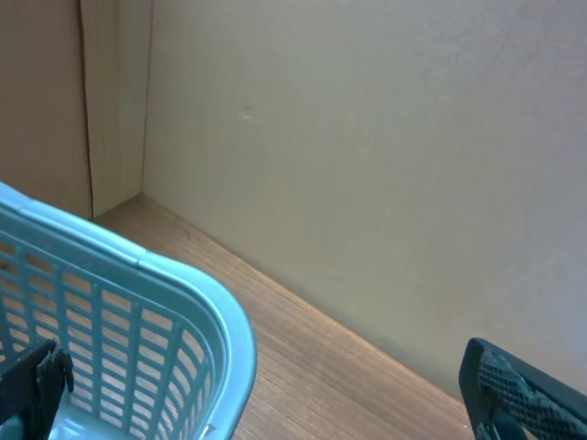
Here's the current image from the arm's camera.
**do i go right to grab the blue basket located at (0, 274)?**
No.

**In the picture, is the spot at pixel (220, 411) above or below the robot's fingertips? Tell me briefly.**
The spot at pixel (220, 411) appears below the robot's fingertips in the picture.

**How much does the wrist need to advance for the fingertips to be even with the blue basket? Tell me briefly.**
Estimated 20.4 cm.

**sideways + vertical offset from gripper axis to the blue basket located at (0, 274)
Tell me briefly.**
Shift 21.9 cm to the left and 11.2 cm down.

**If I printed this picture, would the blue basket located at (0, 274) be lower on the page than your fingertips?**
No.

